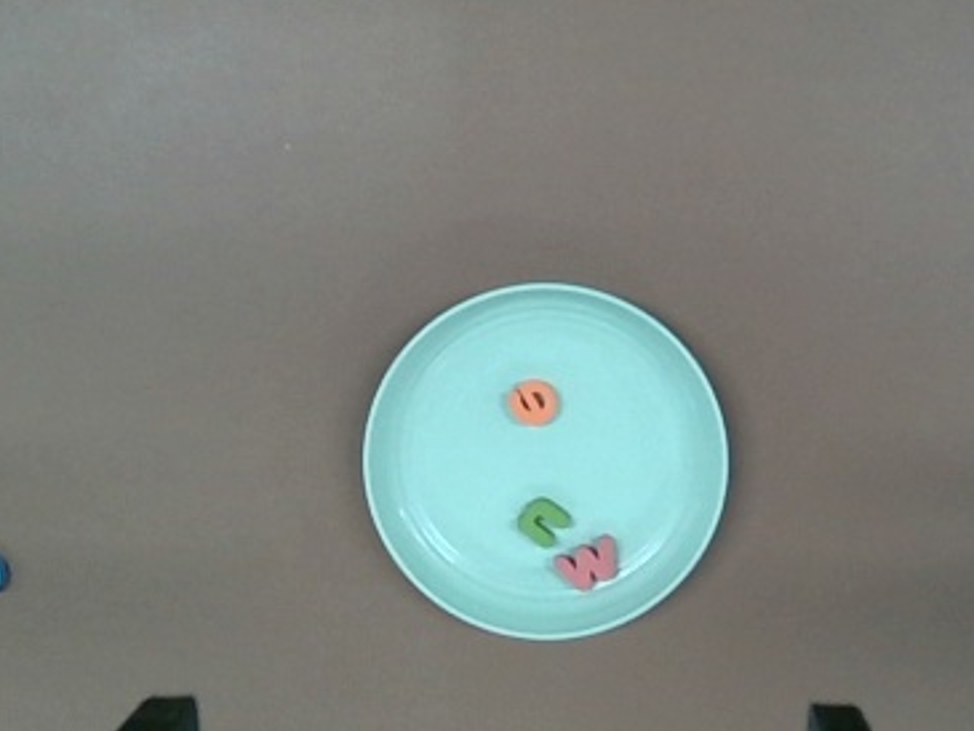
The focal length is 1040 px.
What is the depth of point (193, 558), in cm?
60.3
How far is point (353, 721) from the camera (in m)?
0.61
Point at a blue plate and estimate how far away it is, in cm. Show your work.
Location: (631, 460)
Opposite edges: (418, 334), (673, 588)
Size in pixels = √((673 - 418)² + (588 - 334)²) = 360 px
Real size ≈ 19.8 cm
Distance from the camera = focal length · real size / size in pixels = 1040 · 19.8 / 360 = 57.2 cm
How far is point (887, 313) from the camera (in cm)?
57.0
